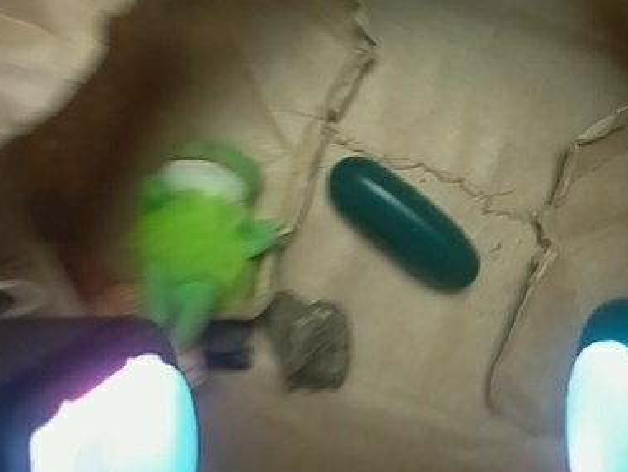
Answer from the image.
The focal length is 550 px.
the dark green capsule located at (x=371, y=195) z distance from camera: 8.5 in
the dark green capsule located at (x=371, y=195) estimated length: 2.8 in
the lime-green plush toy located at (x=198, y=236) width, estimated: 2.2 in
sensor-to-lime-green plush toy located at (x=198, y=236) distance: 7.1 in
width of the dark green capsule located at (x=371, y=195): 1.0 in
